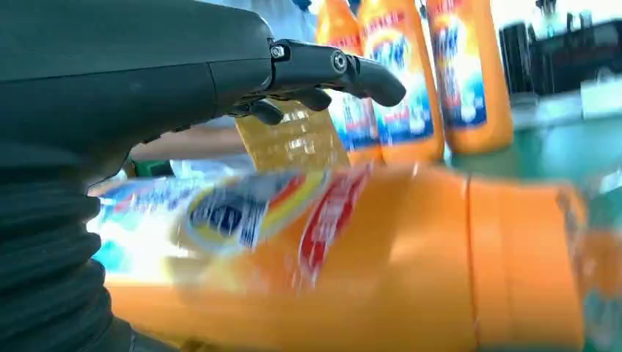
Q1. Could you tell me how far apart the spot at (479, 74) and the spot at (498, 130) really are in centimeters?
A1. 8.0

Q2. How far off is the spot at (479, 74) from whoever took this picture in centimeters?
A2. 41.1

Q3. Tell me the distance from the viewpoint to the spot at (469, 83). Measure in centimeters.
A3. 41.8

